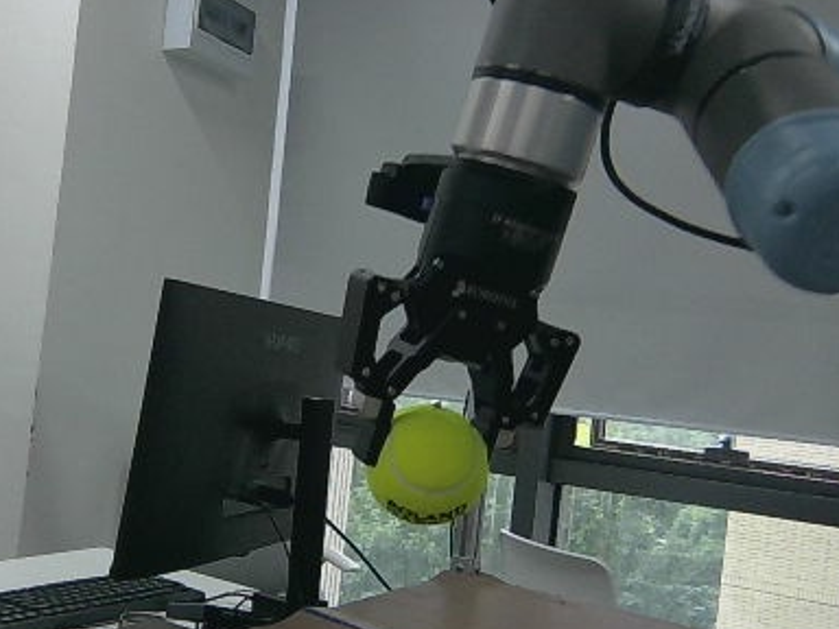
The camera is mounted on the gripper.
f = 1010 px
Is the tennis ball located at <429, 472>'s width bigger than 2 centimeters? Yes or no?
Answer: Yes
